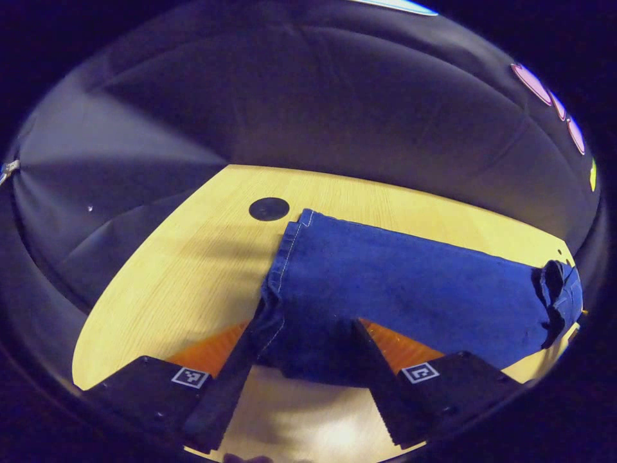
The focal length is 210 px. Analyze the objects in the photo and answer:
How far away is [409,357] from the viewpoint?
2.82 inches

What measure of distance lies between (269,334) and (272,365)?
27 mm

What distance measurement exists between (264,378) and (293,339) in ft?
0.136

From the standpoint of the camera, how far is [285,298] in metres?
0.164

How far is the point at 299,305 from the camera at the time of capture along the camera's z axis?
0.527ft

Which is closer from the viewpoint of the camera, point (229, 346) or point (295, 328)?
point (229, 346)

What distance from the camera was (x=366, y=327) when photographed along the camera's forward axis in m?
0.118

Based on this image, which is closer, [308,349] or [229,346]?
[229,346]

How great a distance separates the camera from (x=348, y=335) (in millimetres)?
138

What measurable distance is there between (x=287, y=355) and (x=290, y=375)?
1.8 centimetres

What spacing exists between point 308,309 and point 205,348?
93mm

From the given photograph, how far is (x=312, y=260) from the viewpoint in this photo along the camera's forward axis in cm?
20.0

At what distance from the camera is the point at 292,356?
12.1 centimetres

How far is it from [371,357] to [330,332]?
5.5 cm

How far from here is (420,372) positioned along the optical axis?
0.055 metres

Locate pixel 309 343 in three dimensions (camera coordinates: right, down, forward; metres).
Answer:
(0.002, 0.094, 0.132)

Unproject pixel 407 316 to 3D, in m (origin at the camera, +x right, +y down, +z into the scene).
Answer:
(0.094, 0.089, 0.161)

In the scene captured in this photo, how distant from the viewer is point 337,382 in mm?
105

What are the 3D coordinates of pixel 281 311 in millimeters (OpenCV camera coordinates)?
(-21, 72, 151)
